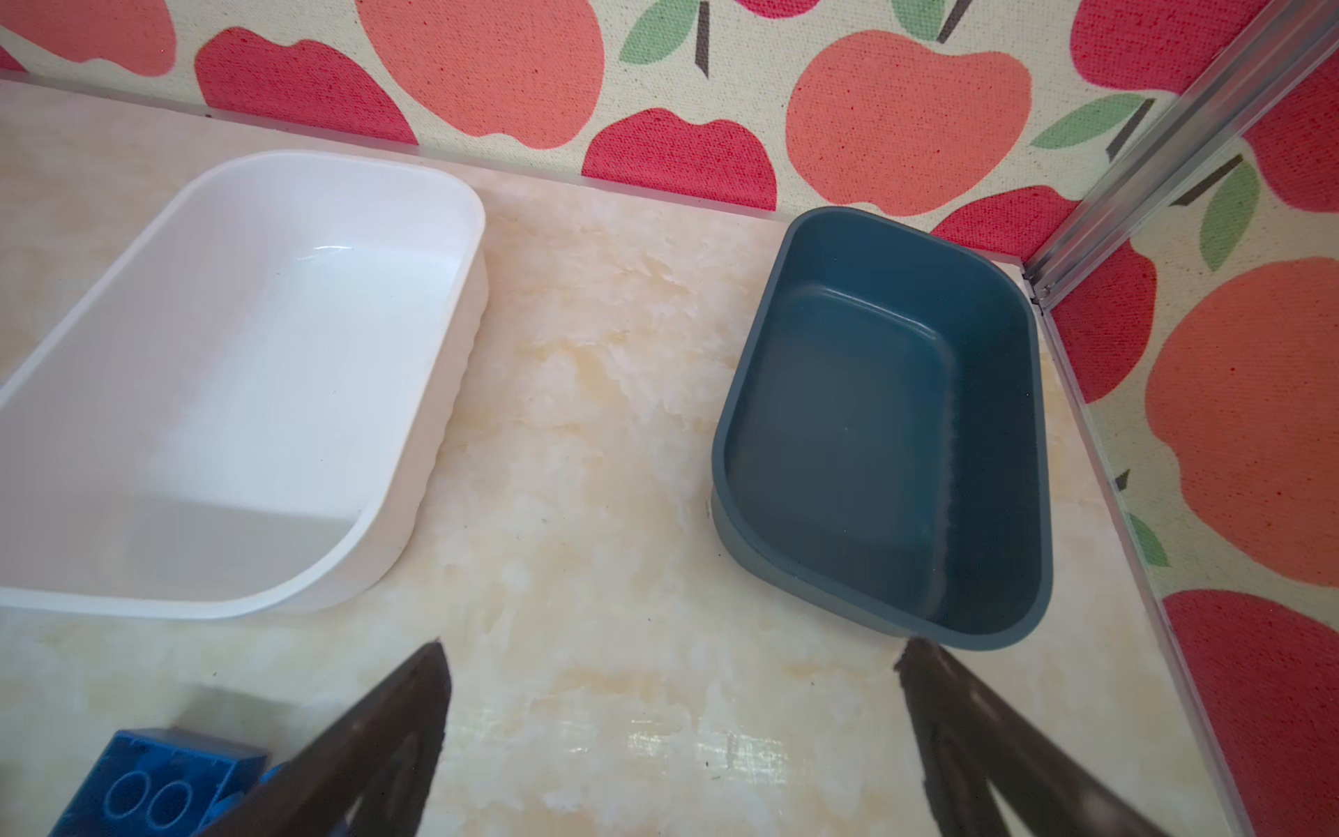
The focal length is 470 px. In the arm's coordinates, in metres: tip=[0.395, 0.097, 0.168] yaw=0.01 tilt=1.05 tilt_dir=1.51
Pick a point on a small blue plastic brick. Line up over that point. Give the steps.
Small blue plastic brick: pixel (164, 774)
Where the gripper would land: (630, 701)
Gap right in the image ≈ -0.175 m
Gap up in the image ≈ -0.022 m
Image right, in the arm's axes = (cos(yaw), sin(yaw)) = (cos(0.01), sin(0.01)) = (1.000, 0.010)
Image up, in the arm's axes = (-sin(yaw), cos(yaw)) = (-0.010, 1.000)
Move = gap right * image right + gap up * image up = -0.175 * (1.000, 0.010) + (-0.022) * (-0.010, 1.000) = (-0.175, -0.024) m
Goal = tip + move = (0.395, 0.097) + (-0.175, -0.024) = (0.220, 0.073) m
Distance to move = sqrt((-0.175)^2 + (-0.024)^2) = 0.177 m
Lined up before moving (within 0.02 m)? 0.177 >= 0.02, so no
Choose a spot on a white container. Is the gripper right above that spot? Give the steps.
White container: pixel (225, 413)
Where the gripper would land: (630, 701)
Gap right in the image ≈ -0.231 m
Gap up in the image ≈ 0.128 m
Image right, in the arm's axes = (cos(yaw), sin(yaw)) = (cos(0.01), sin(0.01)) = (1.000, 0.010)
Image up, in the arm's axes = (-sin(yaw), cos(yaw)) = (-0.010, 1.000)
Move = gap right * image right + gap up * image up = -0.231 * (1.000, 0.010) + 0.128 * (-0.010, 1.000) = (-0.232, 0.126) m
Goal = tip + move = (0.395, 0.097) + (-0.232, 0.126) = (0.163, 0.223) m
Distance to move = sqrt((-0.232)^2 + 0.126^2) = 0.264 m
Lined up (within 0.02 m)? 0.264 >= 0.02, so no
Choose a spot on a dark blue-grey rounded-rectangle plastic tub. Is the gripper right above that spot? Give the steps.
Dark blue-grey rounded-rectangle plastic tub: pixel (881, 501)
Where the gripper would land: (630, 701)
Gap right in the image ≈ 0.148 m
Gap up in the image ≈ 0.099 m
Image right, in the arm's axes = (cos(yaw), sin(yaw)) = (cos(0.01), sin(0.01)) = (1.000, 0.010)
Image up, in the arm's axes = (-sin(yaw), cos(yaw)) = (-0.010, 1.000)
Move = gap right * image right + gap up * image up = 0.148 * (1.000, 0.010) + 0.099 * (-0.010, 1.000) = (0.147, 0.100) m
Goal = tip + move = (0.395, 0.097) + (0.147, 0.100) = (0.542, 0.197) m
Distance to move = sqrt(0.147^2 + 0.100^2) = 0.178 m
Lined up (within 0.02 m)? 0.178 >= 0.02, so no
